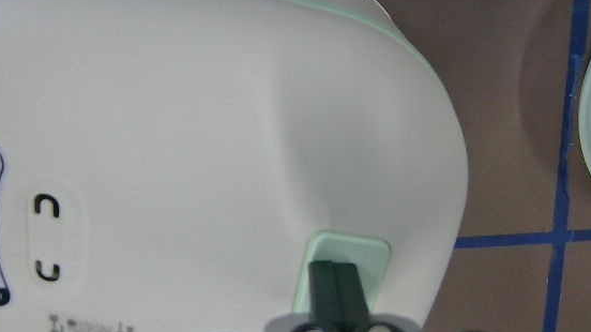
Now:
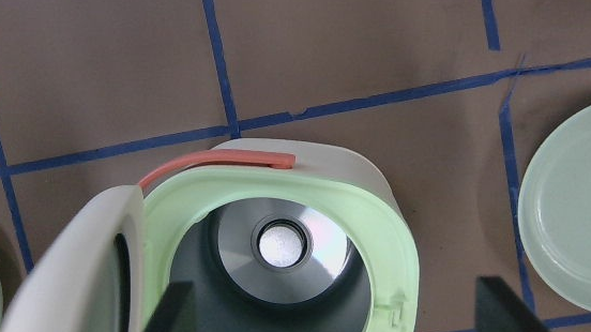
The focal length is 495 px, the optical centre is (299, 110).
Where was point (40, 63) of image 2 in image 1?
out of view
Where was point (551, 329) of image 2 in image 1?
[583, 242]
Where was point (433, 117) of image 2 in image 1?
out of view
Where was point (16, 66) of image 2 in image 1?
out of view
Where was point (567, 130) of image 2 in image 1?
out of view
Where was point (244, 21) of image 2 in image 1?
out of view
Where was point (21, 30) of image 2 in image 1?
out of view
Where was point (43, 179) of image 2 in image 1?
out of view
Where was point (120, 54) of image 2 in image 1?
out of view
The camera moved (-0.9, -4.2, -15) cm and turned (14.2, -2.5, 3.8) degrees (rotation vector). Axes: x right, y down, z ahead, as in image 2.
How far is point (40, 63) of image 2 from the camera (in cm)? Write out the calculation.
Match in image 1: out of view, so can't triangulate
Depth by eye ≈ 47.7 cm
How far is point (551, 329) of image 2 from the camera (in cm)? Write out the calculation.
Match in image 1: (583, 242)
Lens distortion: small
Without the rotation = (583, 242) rotated by (-14.2, 2.5, -3.8) degrees = (658, 368)
Disparity in x = 658 - 551 = 107 px
Pixels from centre = 658 - 299 = 359 px
Depth = (focal length * move right - pixels from centre * move ahead) / disparity = (495 * (-0.9) - 359 * (-15)) / 107 = (-445.5 - (-5385)) / 107 = 4939.5 / 107 = 46.2 cm
